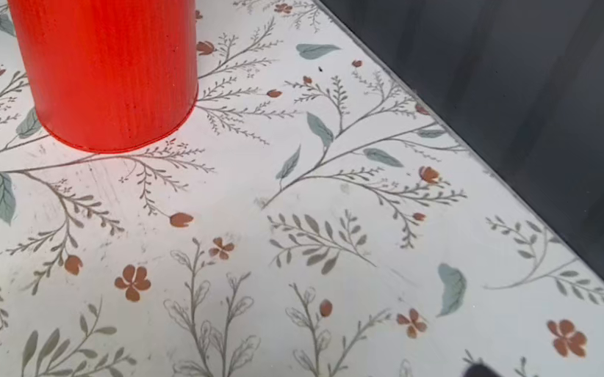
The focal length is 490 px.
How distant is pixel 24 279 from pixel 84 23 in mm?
118

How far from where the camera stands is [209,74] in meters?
0.328

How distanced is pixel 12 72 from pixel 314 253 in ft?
0.745

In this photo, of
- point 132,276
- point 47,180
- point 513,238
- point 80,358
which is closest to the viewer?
point 80,358

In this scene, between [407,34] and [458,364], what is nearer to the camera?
[458,364]

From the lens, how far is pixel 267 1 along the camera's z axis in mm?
391

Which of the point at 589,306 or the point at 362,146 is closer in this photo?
the point at 589,306

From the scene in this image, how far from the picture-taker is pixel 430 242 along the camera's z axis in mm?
278

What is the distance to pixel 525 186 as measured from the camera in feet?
1.152

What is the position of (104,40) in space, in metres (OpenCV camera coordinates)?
(-0.096, -0.067, 0.220)

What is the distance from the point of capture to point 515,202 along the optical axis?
30.3 cm

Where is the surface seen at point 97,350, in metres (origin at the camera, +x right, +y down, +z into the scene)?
(-0.090, 0.065, 0.214)

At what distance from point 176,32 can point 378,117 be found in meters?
0.143

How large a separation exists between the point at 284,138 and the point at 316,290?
3.65 inches

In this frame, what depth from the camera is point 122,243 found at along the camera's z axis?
0.245 meters

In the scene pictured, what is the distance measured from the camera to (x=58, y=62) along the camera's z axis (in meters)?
0.227

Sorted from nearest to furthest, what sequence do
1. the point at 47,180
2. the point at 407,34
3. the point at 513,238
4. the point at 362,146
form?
the point at 47,180 < the point at 513,238 < the point at 362,146 < the point at 407,34

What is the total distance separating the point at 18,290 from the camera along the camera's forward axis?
0.221m

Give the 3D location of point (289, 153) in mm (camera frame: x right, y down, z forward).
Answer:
(-10, -21, 298)

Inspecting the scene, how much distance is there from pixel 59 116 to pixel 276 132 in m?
0.129

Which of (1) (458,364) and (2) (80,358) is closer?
(2) (80,358)

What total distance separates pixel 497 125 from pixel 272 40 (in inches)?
6.34

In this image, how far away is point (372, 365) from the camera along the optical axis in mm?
235
